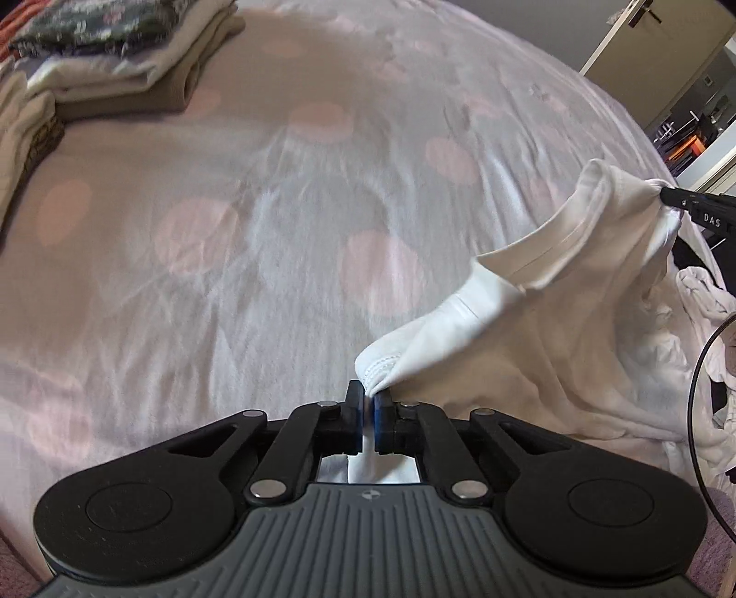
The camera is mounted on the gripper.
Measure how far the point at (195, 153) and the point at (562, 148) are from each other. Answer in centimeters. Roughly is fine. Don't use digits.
fifty-six centimetres

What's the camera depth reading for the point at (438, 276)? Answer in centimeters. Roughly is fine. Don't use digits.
twenty-eight centimetres

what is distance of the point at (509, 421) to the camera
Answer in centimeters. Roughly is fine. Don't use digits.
nine centimetres

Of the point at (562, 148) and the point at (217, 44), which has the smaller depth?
the point at (217, 44)

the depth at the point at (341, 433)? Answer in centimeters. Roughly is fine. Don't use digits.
ten centimetres

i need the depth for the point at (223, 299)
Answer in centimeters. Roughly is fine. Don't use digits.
twenty-three centimetres

